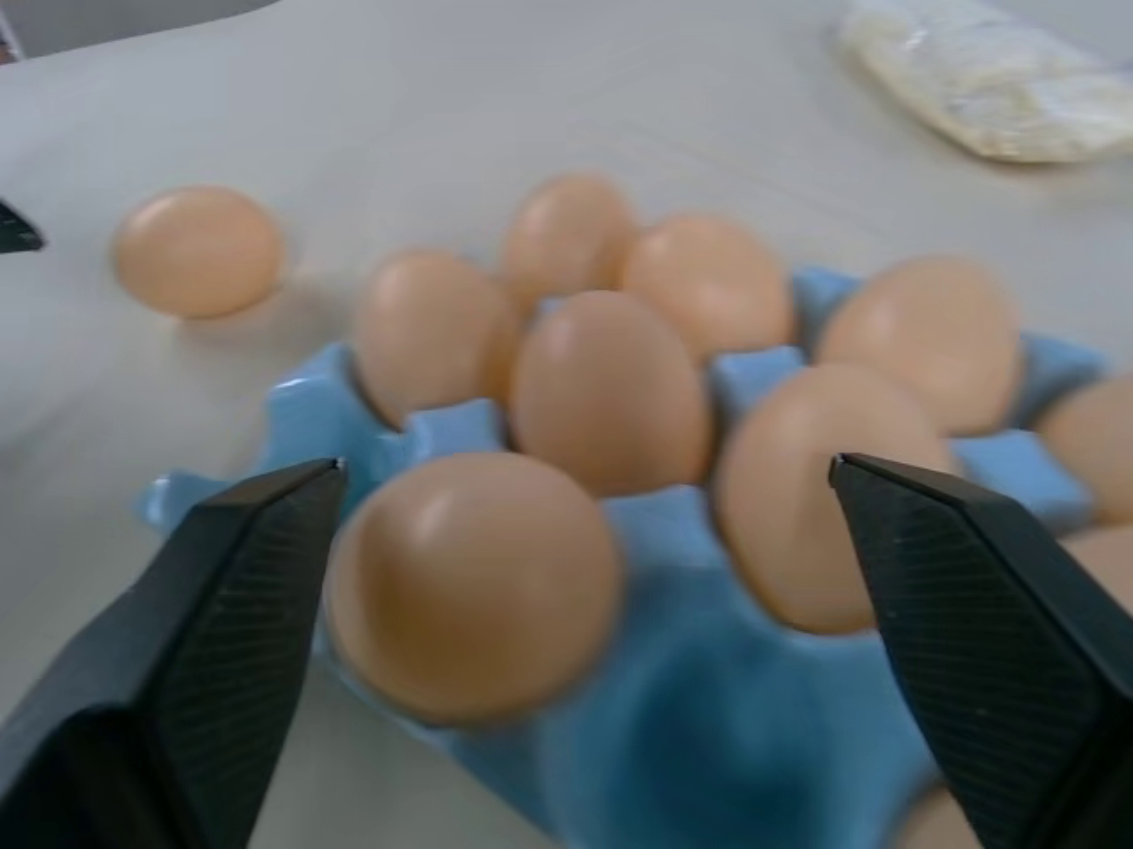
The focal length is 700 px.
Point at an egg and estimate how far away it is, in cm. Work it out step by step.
Pixel: (470, 586)
Edges: (375, 685), (575, 484)
Span in the image = √((575 − 375)² + (685 − 484)²) = 284 px
True span ≈ 3.9 cm
Depth = focal length × true span / span in the image = 700 × 3.9 / 284 = 9.6 cm
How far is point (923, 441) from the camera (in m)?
0.11
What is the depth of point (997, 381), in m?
0.14
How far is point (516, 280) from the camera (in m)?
0.18
